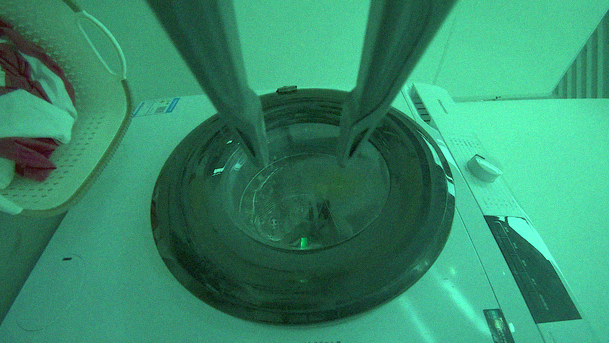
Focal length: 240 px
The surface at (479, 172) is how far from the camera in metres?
The camera is separated from the surface at (479, 172) by 0.453 metres.
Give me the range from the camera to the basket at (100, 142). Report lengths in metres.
Looking through the camera, the basket at (100, 142) is about 0.402 metres away.
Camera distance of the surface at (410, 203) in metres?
Relative to the camera, the surface at (410, 203) sits at a depth of 0.352 metres.
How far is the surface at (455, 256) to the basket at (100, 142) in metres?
The straight-line distance between the surface at (455, 256) and the basket at (100, 142) is 0.612 metres.
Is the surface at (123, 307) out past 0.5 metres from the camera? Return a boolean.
False
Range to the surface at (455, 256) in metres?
Along the camera's viewing axis, the surface at (455, 256) is 0.351 metres out.
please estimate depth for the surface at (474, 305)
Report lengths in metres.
The depth of the surface at (474, 305) is 0.305 metres.
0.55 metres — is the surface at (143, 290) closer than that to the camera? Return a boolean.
True
